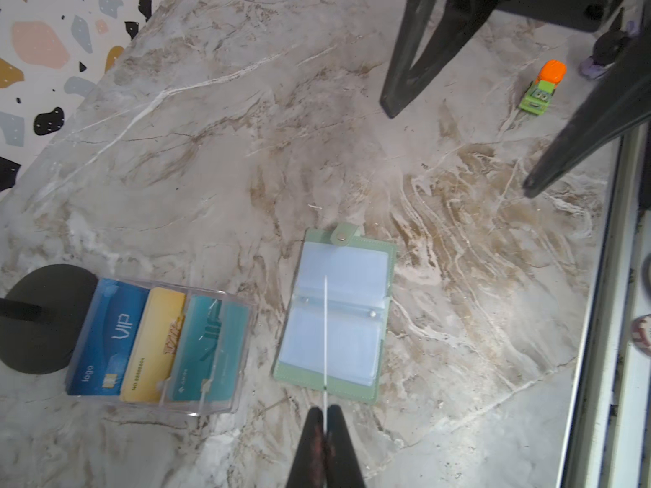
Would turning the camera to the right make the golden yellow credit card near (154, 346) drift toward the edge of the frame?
Yes.
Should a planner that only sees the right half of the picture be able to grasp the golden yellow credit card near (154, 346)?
No.
